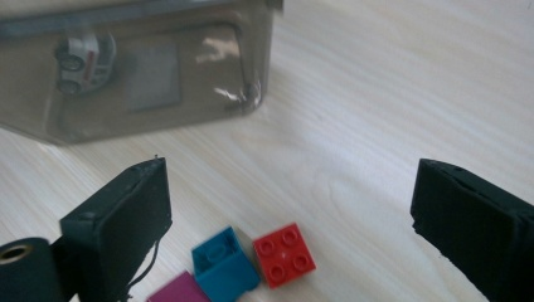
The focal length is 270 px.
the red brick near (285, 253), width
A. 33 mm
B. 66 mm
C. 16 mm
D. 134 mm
A
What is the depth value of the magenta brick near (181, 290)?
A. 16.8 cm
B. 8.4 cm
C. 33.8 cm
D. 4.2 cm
A
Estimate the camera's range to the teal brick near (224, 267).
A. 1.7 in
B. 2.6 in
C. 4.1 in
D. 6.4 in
D
